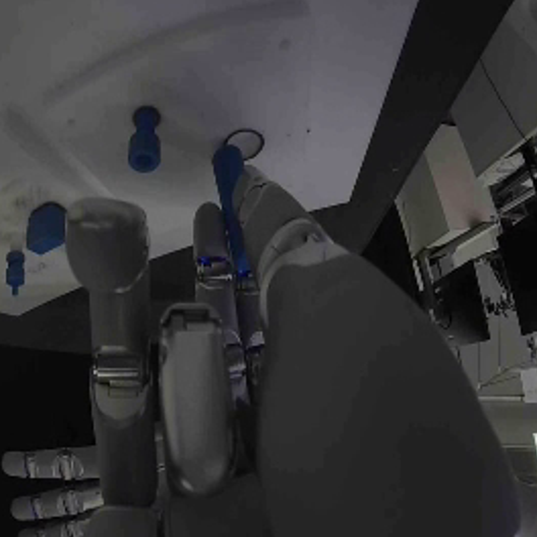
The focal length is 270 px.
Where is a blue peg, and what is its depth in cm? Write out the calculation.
Pixel: (147, 135)
Endpoints: (144, 106), (144, 173)
Span in pixels = 173 - 106 = 67 px
Real span: about 2.4 cm
Depth = focal length * real span / span in pixels = 270 * 2.4 / 67 = 9.7 cm
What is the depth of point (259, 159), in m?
0.150
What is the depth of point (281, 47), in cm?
9.0
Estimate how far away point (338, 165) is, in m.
0.191
